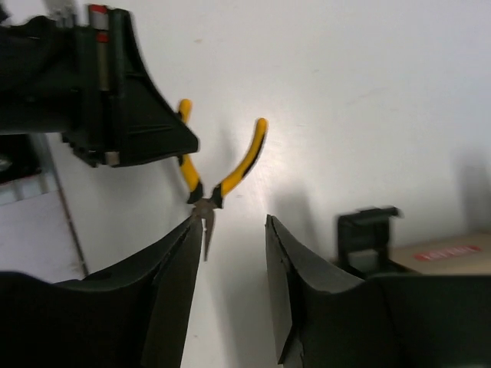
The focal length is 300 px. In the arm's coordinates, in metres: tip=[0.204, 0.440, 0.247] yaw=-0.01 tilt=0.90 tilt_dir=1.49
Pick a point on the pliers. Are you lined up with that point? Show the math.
Pliers: pixel (203, 206)
Going straight down, the gripper lands at: (224, 206)
Error right in the image ≈ -0.020 m
Error up in the image ≈ -0.001 m
Image right, in the arm's axes = (cos(yaw), sin(yaw)) = (cos(-0.01), sin(-0.01)) = (1.000, -0.010)
Image up, in the arm's axes = (-sin(yaw), cos(yaw)) = (0.010, 1.000)
Move = error right × image right + error up × image up = -0.020 × (1.000, -0.010) + (-0.001) × (0.010, 1.000) = (-0.020, -0.001) m
Goal = tip + move = (0.204, 0.440) + (-0.020, -0.001) = (0.184, 0.439) m
Length of the move = √((-0.020)² + (-0.001)²) = 0.02002 m
Lined up (within 0.02 m)? 0.02002 ≥ 0.02, so no
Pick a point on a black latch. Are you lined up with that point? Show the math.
Black latch: pixel (364, 230)
Going straight down, the gripper lands at: (224, 206)
Error right in the image ≈ 0.117 m
Error up in the image ≈ -0.018 m
Image right, in the arm's axes = (cos(yaw), sin(yaw)) = (cos(-0.01), sin(-0.01)) = (1.000, -0.010)
Image up, in the arm's axes = (-sin(yaw), cos(yaw)) = (0.010, 1.000)
Move = error right × image right + error up × image up = 0.117 × (1.000, -0.010) + (-0.018) × (0.010, 1.000) = (0.117, -0.019) m
Goal = tip + move = (0.204, 0.440) + (0.117, -0.019) = (0.321, 0.421) m
Length of the move = √(0.117² + (-0.019)²) = 0.119 m
Lined up (within 0.02 m)? 0.119 ≥ 0.02, so no
